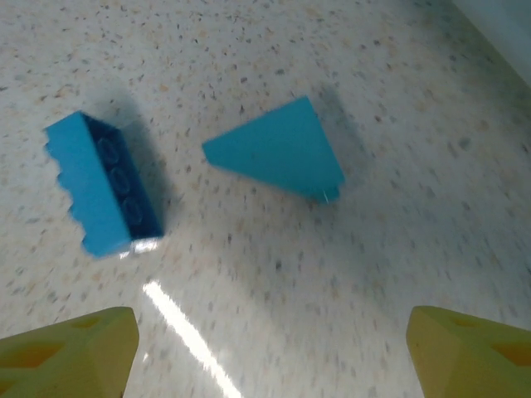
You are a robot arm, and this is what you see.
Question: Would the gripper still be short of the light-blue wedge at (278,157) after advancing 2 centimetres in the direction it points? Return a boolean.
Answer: true

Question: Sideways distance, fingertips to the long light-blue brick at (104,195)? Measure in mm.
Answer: left by 71 millimetres

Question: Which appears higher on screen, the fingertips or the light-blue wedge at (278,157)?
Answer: the light-blue wedge at (278,157)

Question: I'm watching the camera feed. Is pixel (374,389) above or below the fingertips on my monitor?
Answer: below

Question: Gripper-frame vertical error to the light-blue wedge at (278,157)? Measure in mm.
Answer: up by 31 millimetres

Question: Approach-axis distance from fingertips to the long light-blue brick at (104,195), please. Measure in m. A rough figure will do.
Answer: 0.06 metres

